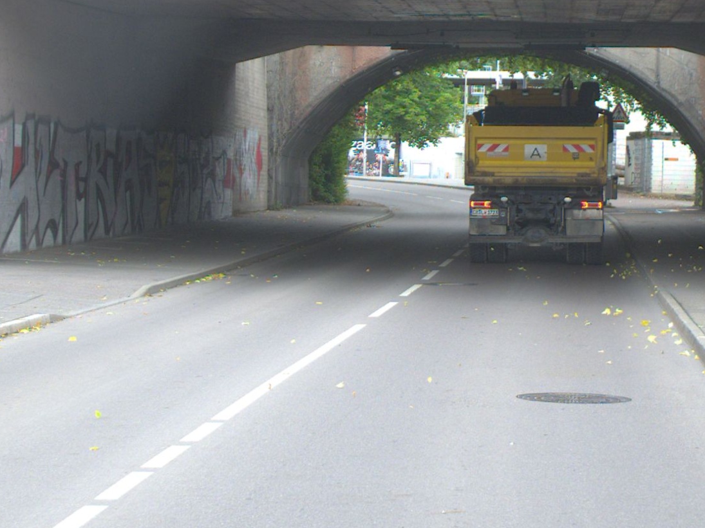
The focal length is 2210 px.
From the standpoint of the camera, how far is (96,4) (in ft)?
136

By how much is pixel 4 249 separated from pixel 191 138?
1661 centimetres

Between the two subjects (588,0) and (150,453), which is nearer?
(150,453)

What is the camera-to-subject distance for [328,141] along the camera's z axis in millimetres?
75826

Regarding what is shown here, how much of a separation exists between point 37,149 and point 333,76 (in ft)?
109

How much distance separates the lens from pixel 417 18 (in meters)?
46.5

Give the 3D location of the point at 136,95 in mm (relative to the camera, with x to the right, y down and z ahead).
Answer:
(-4430, -3435, 45162)

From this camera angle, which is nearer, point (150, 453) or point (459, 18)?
point (150, 453)

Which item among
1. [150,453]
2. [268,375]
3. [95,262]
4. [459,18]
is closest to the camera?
[150,453]

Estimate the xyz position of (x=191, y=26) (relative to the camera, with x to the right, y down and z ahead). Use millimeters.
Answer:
(-3427, -5039, 46880)

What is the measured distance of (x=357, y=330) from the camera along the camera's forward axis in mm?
23759

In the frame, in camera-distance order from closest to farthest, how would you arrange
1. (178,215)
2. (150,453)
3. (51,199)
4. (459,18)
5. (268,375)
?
(150,453) < (268,375) < (51,199) < (459,18) < (178,215)

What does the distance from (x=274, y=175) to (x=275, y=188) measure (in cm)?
56

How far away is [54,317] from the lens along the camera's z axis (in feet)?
79.5

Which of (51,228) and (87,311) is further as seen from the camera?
(51,228)

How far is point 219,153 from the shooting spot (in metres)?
55.6

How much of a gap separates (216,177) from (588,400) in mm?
39382

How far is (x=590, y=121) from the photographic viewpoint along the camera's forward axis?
43855mm

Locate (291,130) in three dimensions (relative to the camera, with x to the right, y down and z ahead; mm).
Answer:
(-1915, -4188, 69795)

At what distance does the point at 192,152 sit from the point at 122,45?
8263mm

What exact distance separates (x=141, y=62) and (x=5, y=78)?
35.4 ft

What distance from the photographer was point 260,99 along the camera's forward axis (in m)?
63.8

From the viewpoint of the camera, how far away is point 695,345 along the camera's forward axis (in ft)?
71.0
